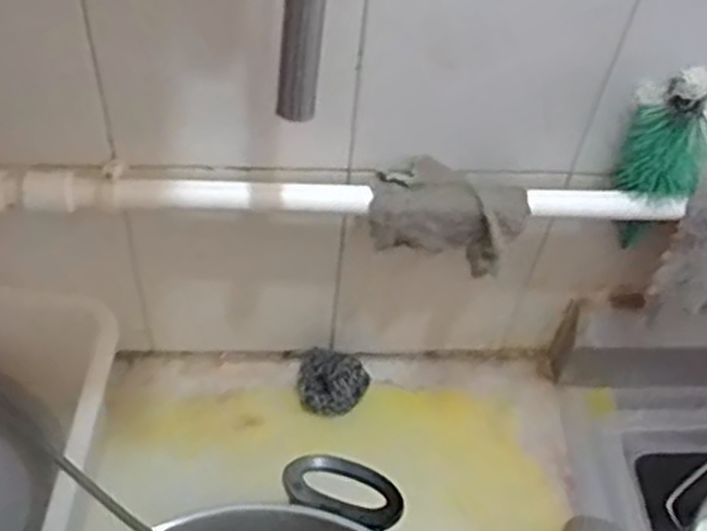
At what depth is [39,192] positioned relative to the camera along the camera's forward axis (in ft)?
2.270

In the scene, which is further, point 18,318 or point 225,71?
point 18,318

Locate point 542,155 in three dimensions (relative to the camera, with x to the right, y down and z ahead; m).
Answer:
(0.164, -0.095, 0.740)

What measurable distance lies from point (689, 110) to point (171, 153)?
41.7 centimetres

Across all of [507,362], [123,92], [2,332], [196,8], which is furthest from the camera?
[507,362]

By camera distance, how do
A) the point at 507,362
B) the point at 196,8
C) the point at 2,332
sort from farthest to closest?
the point at 507,362 > the point at 2,332 > the point at 196,8

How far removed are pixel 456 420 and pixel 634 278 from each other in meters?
0.239

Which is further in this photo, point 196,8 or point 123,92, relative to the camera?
point 123,92

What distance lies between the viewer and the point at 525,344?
1.005m

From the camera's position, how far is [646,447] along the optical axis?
100.2 cm

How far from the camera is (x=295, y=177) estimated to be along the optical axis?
2.451 ft

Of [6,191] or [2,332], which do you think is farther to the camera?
[2,332]

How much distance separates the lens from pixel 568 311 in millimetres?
925

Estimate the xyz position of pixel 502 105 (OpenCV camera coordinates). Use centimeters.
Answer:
(12.0, -12.8, 68.8)

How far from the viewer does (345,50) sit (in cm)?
64.4

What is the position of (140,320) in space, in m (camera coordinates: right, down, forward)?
(-0.232, 0.059, 0.941)

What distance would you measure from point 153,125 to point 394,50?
20.7cm

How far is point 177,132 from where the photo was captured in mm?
709

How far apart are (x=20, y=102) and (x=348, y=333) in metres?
0.432

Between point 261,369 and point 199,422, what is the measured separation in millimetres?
98

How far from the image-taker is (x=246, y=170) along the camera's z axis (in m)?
0.733

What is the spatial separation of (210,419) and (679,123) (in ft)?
1.770

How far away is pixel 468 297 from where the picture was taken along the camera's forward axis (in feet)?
2.998
